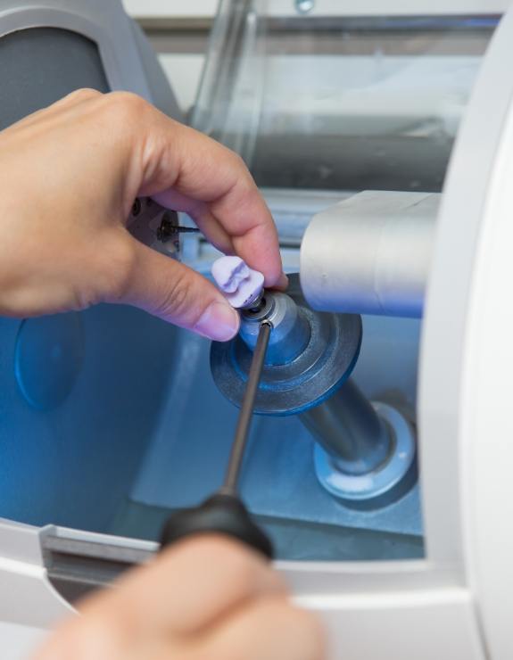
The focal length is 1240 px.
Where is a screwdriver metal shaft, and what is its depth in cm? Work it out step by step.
Position in the image: (247, 410)
Endpoints: (227, 492), (267, 321)
Size in pixels = sqrt((267 - 227)^2 + (492 - 321)^2) = 176 px
Real size ≈ 7.3 cm
Depth = focal length * real size / size in pixels = 1240 * 7.3 / 176 = 51.4 cm
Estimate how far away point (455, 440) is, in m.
0.465
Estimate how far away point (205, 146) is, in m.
0.599
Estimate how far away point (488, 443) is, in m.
0.464
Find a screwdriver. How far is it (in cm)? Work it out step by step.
Position in the image: (228, 497)
Endpoints: (214, 532), (269, 324)
Size in pixels = sqrt((269 - 214)^2 + (532 - 324)^2) = 215 px
Real size ≈ 7.6 cm
Depth = focal length * real size / size in pixels = 1240 * 7.6 / 215 = 43.8 cm
